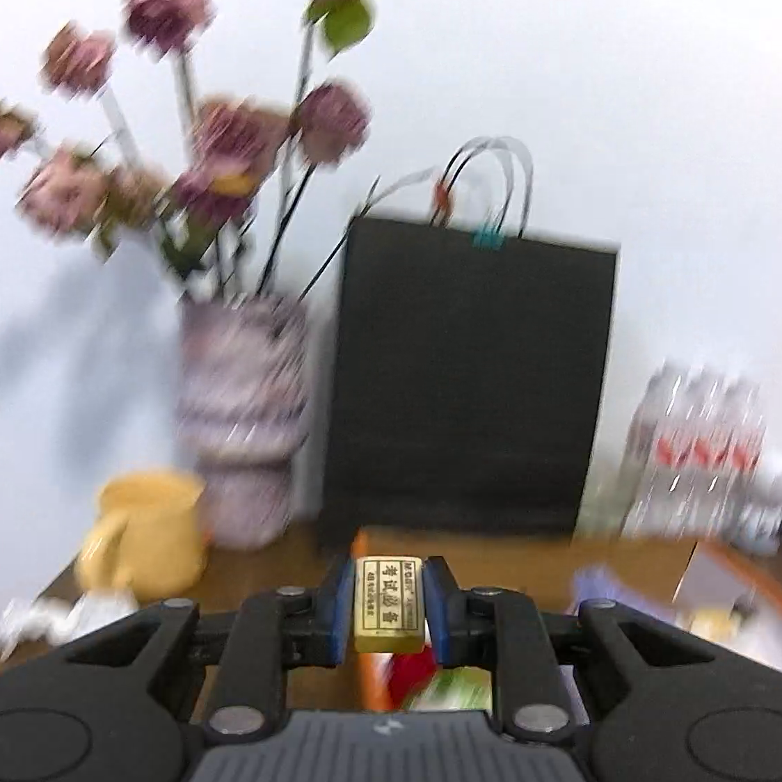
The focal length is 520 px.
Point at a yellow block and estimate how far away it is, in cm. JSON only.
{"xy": [387, 581], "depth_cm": 13.1}
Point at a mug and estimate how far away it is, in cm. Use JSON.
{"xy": [147, 547], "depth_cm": 38.2}
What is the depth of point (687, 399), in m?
0.561
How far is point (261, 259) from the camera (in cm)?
53.4
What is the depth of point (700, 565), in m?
0.421
